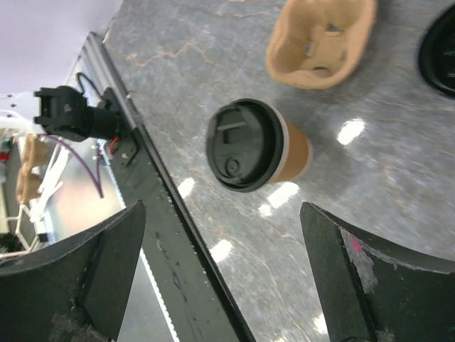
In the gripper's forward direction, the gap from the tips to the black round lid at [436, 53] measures 0.156 m.
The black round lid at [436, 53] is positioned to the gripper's right.
